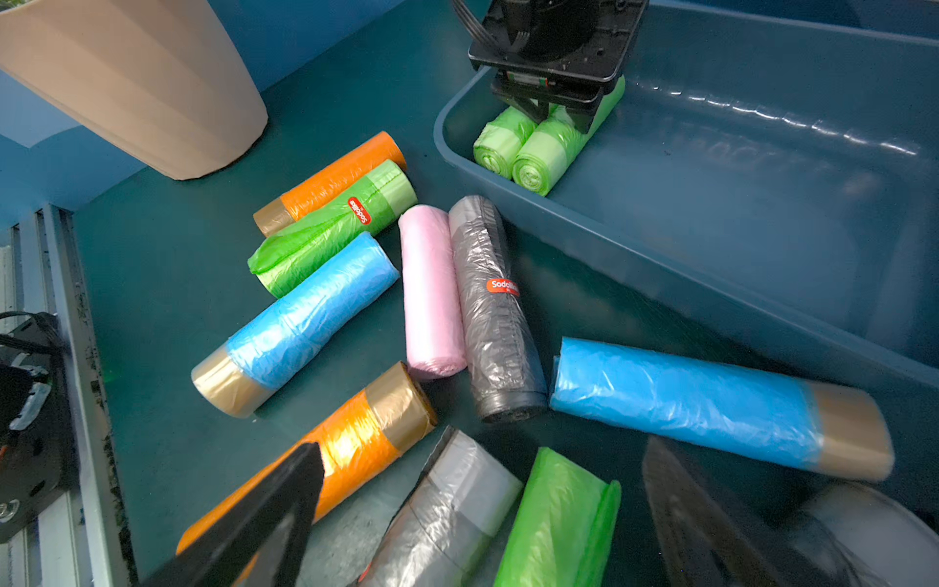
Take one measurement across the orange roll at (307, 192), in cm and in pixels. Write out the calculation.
True span ~ 15.1 cm
Edges: (254, 218), (398, 148)
Span in the image = sqrt((398 - 254)**2 + (218 - 148)**2) = 160 px
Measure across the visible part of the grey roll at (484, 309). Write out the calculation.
True span ~ 3.9 cm
Edges: (462, 314), (519, 302)
Span in the image = sqrt((519 - 462)**2 + (314 - 302)**2) = 58 px
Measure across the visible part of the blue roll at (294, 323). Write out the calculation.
True span ~ 4.8 cm
Edges: (275, 301), (318, 351)
Span in the image = sqrt((318 - 275)**2 + (351 - 301)**2) = 66 px
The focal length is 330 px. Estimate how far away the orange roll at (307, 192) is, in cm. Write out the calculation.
Distance = focal length * true span / span in the image = 330 * 15.1 / 160 = 31.1 cm
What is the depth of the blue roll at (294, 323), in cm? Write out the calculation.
Distance = focal length * true span / span in the image = 330 * 4.8 / 66 = 24.0 cm
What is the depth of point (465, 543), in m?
0.16
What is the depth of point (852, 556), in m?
0.14
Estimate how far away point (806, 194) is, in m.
0.27
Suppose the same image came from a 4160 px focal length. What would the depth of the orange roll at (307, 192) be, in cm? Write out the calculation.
Distance = focal length * true span / span in the image = 4160 * 15.1 / 160 = 392.6 cm
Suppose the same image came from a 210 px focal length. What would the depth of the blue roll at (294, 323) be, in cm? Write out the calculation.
Distance = focal length * true span / span in the image = 210 * 4.8 / 66 = 15.3 cm
